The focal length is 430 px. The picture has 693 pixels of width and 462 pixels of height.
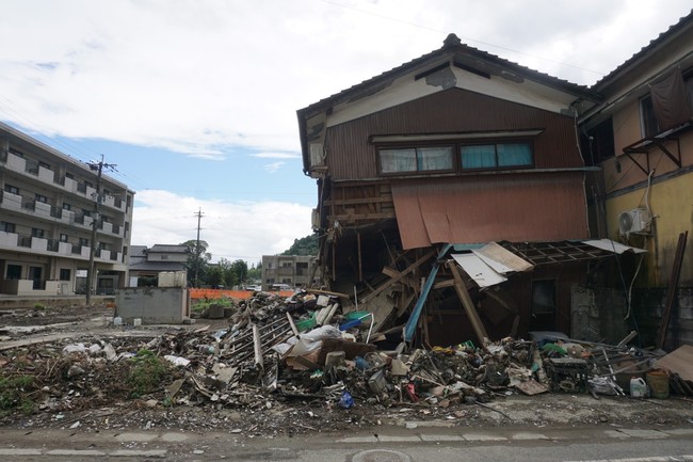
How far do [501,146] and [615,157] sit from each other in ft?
9.48

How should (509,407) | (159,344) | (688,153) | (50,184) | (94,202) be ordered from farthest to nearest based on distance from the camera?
(94,202) > (50,184) > (159,344) > (688,153) > (509,407)

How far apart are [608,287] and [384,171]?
6.50 meters

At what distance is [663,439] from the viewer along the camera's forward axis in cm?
560

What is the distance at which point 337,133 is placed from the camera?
39.4ft

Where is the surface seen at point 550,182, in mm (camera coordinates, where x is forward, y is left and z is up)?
(11906, -5694, 1338)

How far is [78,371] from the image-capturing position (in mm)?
7715

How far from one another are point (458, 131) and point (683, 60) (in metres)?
4.99

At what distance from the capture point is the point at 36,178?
36094mm

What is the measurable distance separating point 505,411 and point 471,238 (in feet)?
16.9

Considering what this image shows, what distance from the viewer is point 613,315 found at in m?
10.7

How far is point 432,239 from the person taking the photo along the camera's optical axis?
1080 centimetres

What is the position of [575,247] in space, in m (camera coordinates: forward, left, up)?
(10.88, -5.83, -0.41)

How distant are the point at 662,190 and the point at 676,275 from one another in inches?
77.6

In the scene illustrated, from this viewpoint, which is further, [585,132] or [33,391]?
[585,132]

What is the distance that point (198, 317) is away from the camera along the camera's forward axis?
24.5m

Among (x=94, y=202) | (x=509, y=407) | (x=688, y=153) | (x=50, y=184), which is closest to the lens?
(x=509, y=407)

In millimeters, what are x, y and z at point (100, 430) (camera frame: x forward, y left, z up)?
(5891, 3391, -2751)

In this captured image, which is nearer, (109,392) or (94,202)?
(109,392)

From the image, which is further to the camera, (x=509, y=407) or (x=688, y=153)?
(x=688, y=153)

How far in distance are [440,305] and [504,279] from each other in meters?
2.28

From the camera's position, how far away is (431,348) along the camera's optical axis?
9414mm

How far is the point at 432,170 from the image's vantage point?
11898 mm
